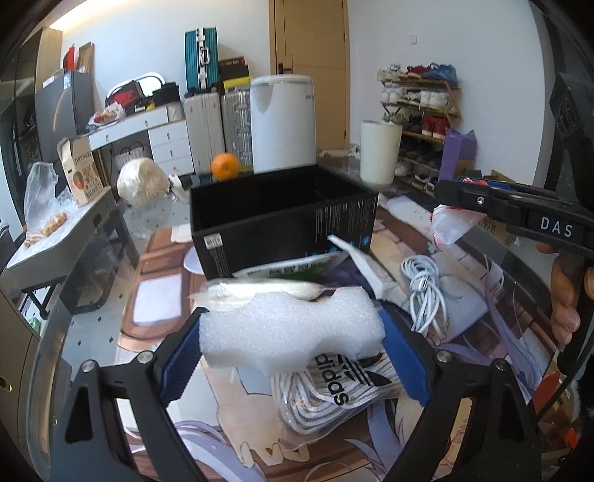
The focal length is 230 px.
Prompt: In this picture, how far from the camera is the point at (230, 75)? Roughly is fine. Write numbers in words.
Response: One hundred forty-seven centimetres.

Prompt: Estimate how far from the lens the point at (412, 378) is. Roughly is fine. Write numbers in words.
Response: Seven centimetres.

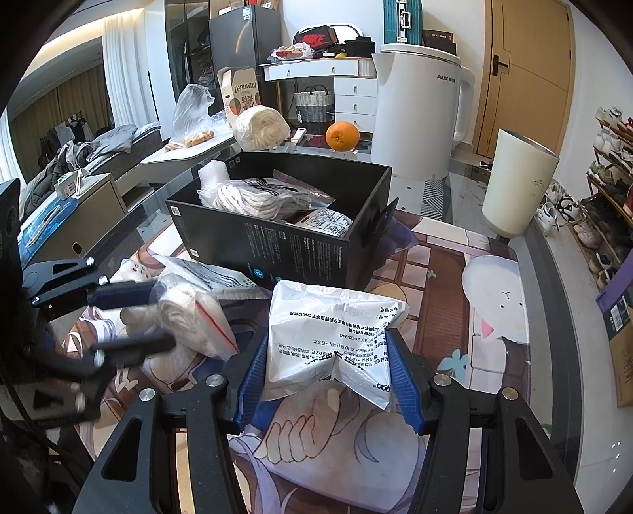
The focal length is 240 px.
Prompt: In this picture, how far from the camera is the point at (471, 294)? Roughly is fine. Write numbers in words.
Response: Nineteen centimetres.

Prompt: Estimate how far from the lens the point at (351, 254) is. Roughly is fine. Write numbers in words.
Response: Fourteen centimetres.

